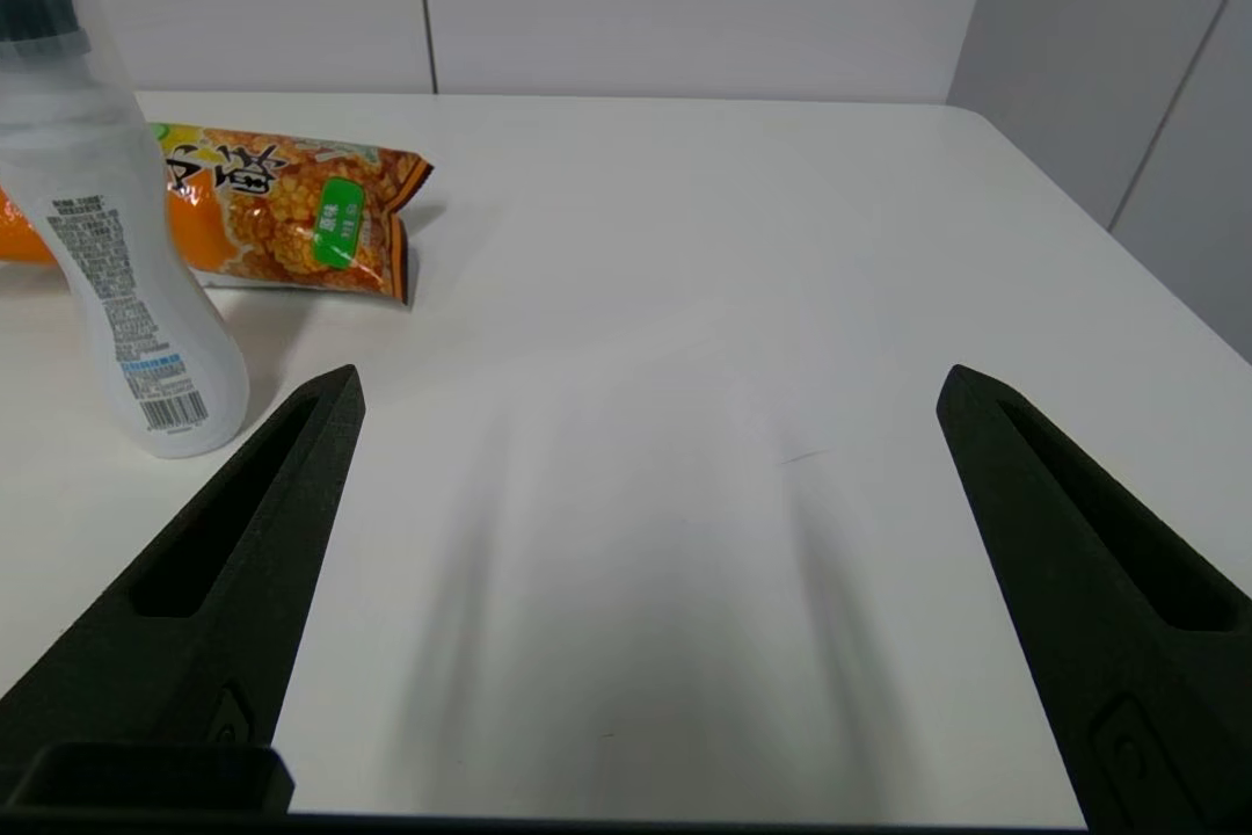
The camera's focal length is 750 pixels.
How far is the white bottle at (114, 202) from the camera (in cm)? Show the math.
Real span ≈ 3.9 cm
Endpoints: (41, 236), (166, 179)
Span in the image = sqrt((166 - 41)^2 + (236 - 179)^2) = 137 px
Depth = focal length * real span / span in the image = 750 * 3.9 / 137 = 21.4 cm
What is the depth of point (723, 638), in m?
0.240
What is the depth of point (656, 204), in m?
0.445
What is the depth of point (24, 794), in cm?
6.3
